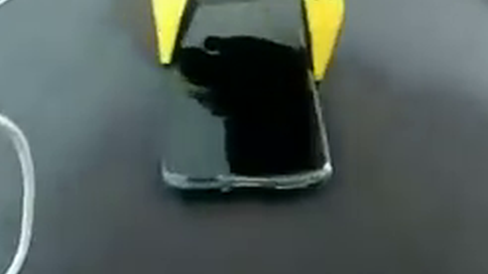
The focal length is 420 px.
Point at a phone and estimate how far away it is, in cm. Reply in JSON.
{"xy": [244, 130], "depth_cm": 19.7}
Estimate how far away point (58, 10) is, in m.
0.317
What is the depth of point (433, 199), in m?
0.173
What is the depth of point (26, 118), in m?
0.232
